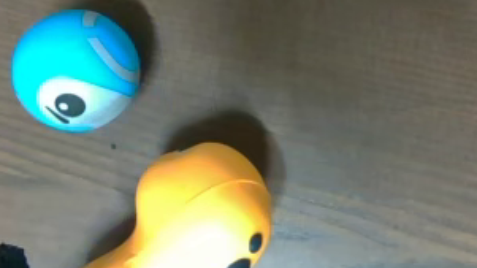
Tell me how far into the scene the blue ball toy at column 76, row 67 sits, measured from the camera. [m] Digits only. 0.226
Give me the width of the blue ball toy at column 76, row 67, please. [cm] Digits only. 5.5
